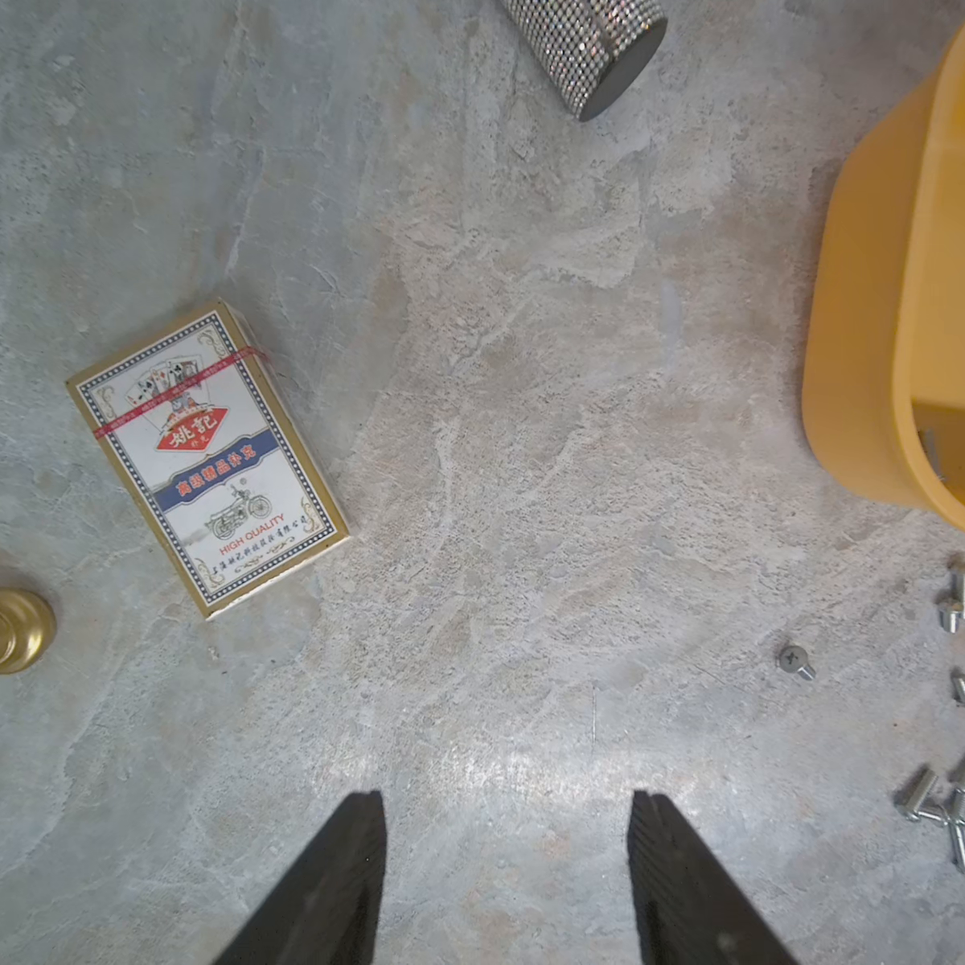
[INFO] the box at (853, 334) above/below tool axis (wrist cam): 52 millimeters up
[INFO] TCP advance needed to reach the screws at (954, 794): 100 millimeters
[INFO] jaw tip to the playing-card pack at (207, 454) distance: 151 millimeters
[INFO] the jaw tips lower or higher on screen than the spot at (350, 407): lower
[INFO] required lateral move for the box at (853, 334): right
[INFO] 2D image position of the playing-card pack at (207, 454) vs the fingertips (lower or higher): higher
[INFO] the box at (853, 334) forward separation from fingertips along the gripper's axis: 123 millimeters
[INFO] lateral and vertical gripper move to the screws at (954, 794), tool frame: 200 millimeters right, 135 millimeters down
